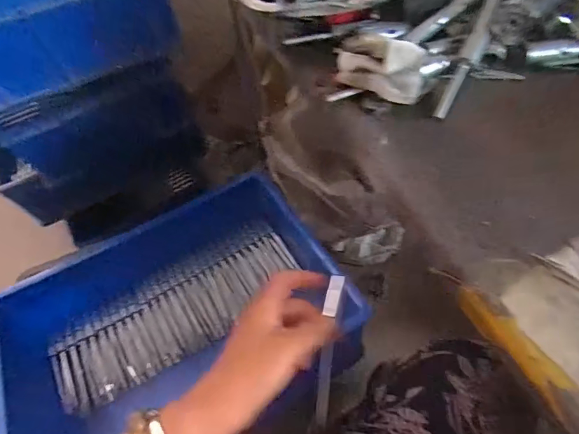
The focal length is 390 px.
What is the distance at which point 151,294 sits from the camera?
0.600 metres

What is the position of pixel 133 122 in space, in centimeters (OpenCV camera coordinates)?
(-31.0, -19.0, 80.9)

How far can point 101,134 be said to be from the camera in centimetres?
79.0

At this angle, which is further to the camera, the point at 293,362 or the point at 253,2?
the point at 253,2

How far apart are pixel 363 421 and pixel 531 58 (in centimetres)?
44.4

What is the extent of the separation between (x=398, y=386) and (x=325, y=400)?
0.129 meters

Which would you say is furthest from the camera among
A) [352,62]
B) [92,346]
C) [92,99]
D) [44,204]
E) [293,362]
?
[44,204]

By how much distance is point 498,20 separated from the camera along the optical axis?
41.5cm

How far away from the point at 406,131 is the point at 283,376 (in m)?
0.253

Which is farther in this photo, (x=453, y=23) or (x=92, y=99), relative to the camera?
(x=92, y=99)

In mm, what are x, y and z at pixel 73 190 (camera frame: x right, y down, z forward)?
(-442, -54, 845)

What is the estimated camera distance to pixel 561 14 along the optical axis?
0.425 m

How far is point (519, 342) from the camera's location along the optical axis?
0.271m

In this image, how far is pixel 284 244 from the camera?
631mm

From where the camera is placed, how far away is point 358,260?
924 mm

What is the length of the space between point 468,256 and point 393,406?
20.7 cm

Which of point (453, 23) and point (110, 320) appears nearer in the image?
point (453, 23)

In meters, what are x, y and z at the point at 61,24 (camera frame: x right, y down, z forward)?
(-0.340, -0.290, 0.617)

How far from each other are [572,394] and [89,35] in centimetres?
76.7

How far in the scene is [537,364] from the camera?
262 millimetres

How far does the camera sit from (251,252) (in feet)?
2.051

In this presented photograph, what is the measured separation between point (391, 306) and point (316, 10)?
0.632 meters

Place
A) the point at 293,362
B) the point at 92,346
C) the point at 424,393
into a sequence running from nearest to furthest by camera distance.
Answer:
the point at 293,362
the point at 424,393
the point at 92,346
